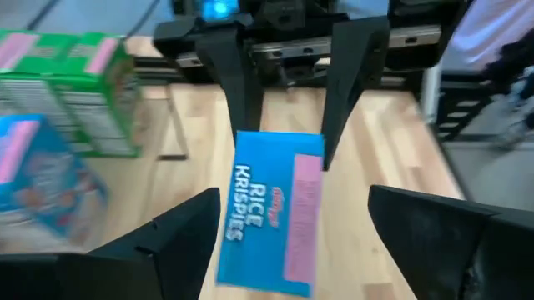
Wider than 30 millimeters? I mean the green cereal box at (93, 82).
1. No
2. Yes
2
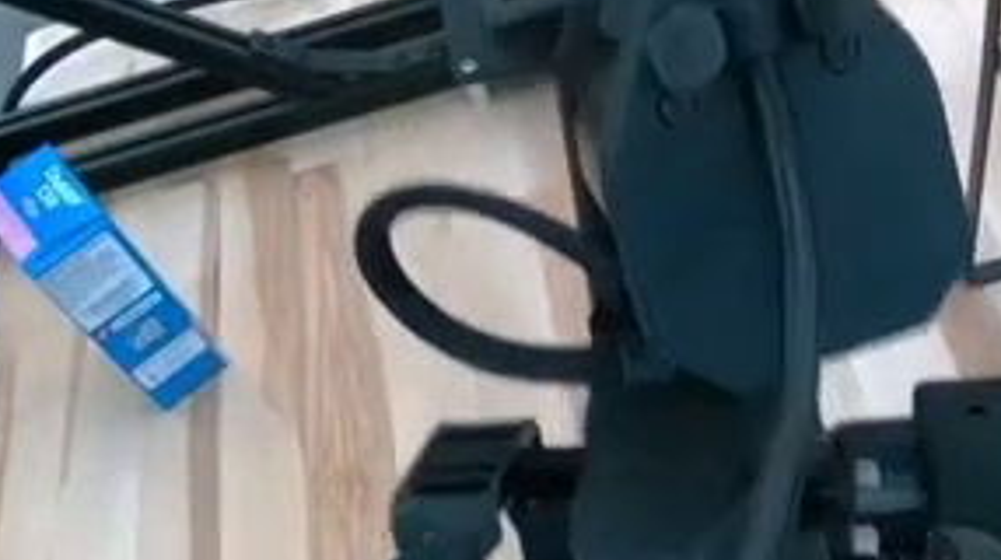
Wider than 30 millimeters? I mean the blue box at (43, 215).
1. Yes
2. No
1
